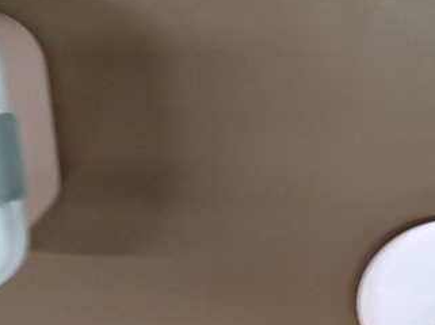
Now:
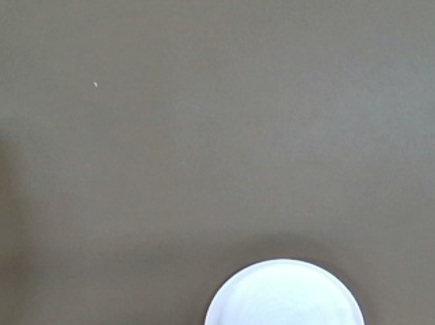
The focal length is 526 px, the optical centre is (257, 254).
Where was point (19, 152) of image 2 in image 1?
[172, 49]
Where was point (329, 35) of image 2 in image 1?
out of view
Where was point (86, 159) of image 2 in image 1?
[255, 69]
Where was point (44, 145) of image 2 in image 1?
[204, 45]
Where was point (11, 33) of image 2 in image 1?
out of view
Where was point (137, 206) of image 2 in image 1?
[308, 135]
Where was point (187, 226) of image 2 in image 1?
[362, 166]
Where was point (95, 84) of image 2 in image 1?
out of view
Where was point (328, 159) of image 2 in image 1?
out of view
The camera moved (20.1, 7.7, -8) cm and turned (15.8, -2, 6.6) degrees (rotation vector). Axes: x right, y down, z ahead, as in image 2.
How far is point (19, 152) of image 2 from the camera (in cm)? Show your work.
Same point in image 1: (172, 49)
Lens distortion: small
Corrected for the turn = (172, 49) rotated by (-15.8, 2, -6.6) degrees = (182, 213)
Parallax in x = 182 - 19 = 163 px
Pixels from centre = 182 - 257 = -75 px
Depth = (focal length * move right - pixels from centre * move ahead) / parallax = (526 * 20.1 - (-75) * (-8)) / 163 = (10572.6 - 600) / 163 = 9972.6 / 163 = 61.2 cm
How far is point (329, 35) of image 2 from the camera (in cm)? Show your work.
Same point in image 1: out of view, so can't triangulate
Depth ≈ 55.9 cm
